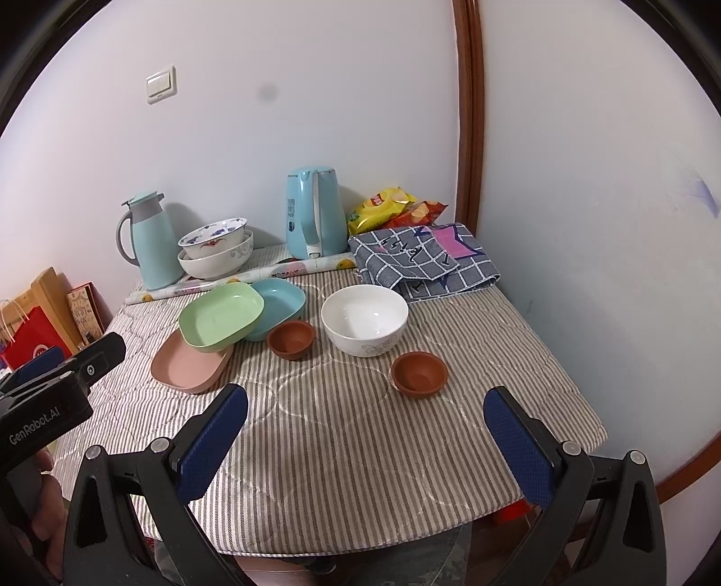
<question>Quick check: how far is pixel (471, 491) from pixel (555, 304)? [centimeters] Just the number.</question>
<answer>44.0</answer>
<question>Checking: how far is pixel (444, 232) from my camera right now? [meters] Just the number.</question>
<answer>0.576</answer>
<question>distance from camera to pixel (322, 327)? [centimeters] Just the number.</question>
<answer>44.6</answer>
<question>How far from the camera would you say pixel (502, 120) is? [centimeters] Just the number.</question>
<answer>50.0</answer>
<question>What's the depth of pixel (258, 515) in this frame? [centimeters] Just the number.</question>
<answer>21.4</answer>
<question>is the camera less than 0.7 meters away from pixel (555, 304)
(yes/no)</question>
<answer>yes</answer>
